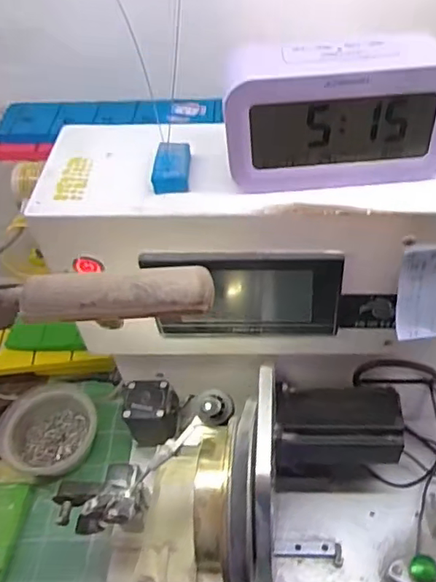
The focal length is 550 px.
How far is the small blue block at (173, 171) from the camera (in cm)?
36.4
